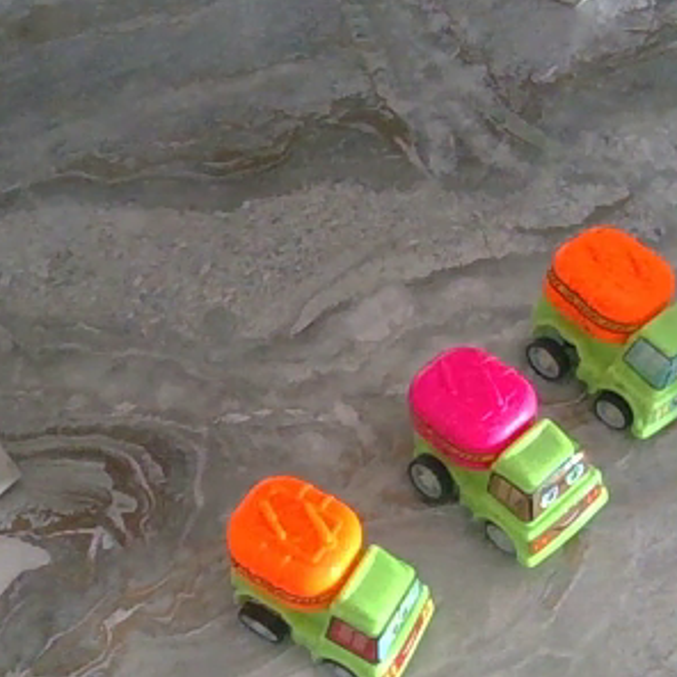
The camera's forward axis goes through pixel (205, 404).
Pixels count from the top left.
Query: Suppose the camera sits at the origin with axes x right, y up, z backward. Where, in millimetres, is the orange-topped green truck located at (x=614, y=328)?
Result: (105, 19, -230)
